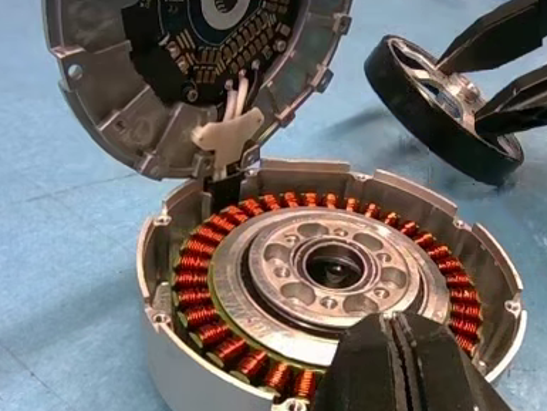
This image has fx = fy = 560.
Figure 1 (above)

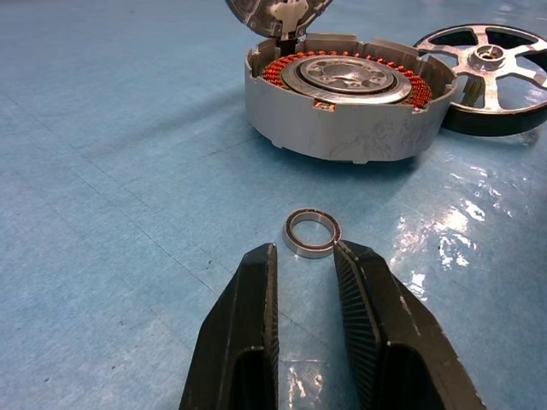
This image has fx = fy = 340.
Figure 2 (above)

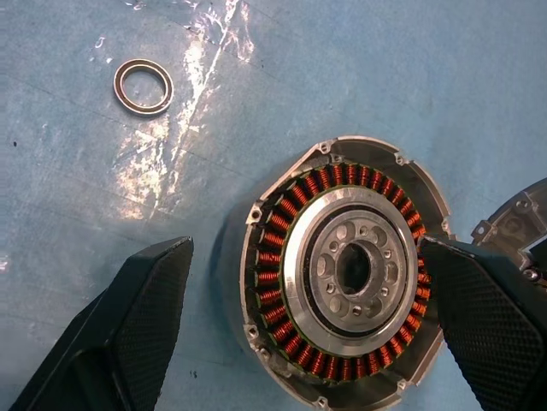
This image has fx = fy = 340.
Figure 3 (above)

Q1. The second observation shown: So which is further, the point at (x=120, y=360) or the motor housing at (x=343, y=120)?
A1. the motor housing at (x=343, y=120)

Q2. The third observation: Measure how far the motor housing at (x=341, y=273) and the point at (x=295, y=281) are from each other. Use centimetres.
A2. 2.3 centimetres

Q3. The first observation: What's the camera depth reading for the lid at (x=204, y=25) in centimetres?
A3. 14.3 centimetres

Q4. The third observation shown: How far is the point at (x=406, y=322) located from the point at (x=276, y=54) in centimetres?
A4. 13.5 centimetres

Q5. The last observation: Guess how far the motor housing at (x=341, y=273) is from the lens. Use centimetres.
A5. 13.5 centimetres

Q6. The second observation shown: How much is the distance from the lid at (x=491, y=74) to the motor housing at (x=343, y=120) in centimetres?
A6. 11.5 centimetres

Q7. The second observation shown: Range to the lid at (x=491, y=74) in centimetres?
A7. 18.0 centimetres

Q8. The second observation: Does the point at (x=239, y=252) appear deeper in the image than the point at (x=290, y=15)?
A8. nope

